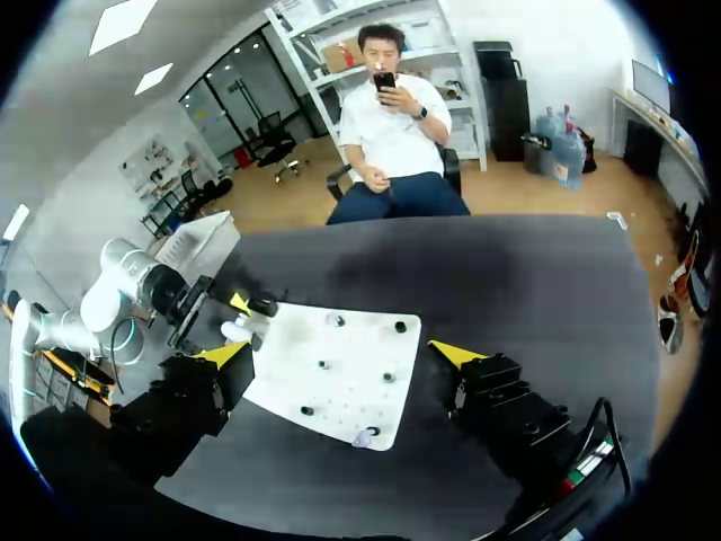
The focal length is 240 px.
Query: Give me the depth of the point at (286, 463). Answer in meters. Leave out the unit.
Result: 0.197
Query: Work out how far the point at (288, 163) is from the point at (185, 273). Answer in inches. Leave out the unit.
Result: 113.2
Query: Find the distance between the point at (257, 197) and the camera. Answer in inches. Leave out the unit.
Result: 110.6
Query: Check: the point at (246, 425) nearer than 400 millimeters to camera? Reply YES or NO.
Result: YES
